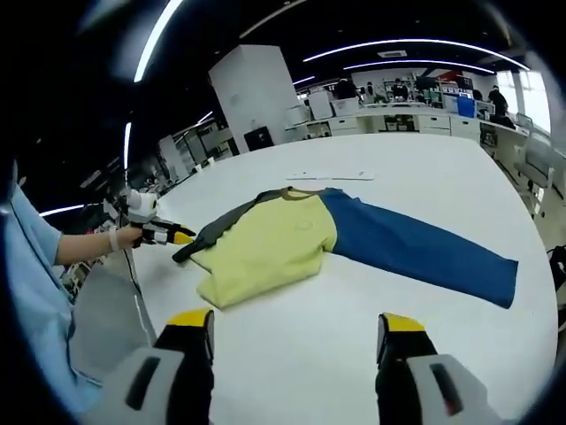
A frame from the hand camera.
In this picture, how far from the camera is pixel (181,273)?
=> approx. 364 millimetres
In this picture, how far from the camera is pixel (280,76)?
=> approx. 2563 millimetres
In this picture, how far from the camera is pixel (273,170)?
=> approx. 760 millimetres
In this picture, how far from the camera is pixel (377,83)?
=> approx. 4286 millimetres
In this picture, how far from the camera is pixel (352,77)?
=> approx. 4514 millimetres
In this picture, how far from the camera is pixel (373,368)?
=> approx. 132 millimetres
